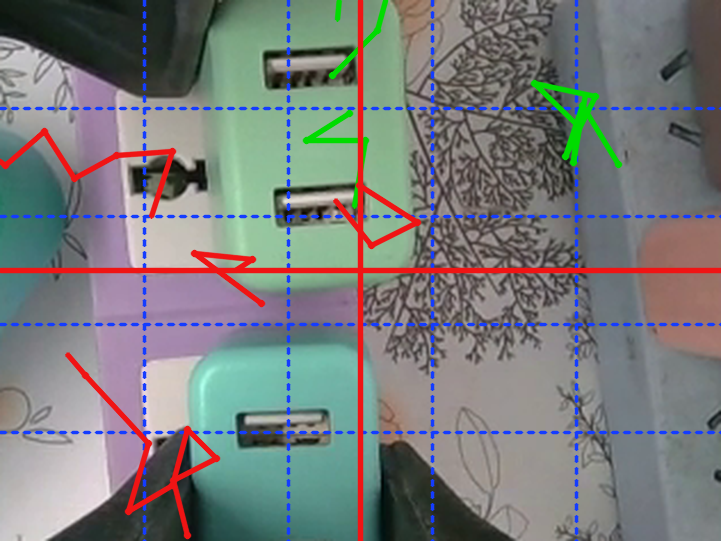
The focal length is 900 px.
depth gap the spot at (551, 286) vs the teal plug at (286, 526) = 0.087 m
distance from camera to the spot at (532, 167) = 0.206 m
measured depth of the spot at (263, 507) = 0.119 m
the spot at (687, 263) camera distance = 0.164 m
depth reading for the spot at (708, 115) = 0.178 m
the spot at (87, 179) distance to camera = 0.160 m
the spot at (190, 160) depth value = 0.163 m
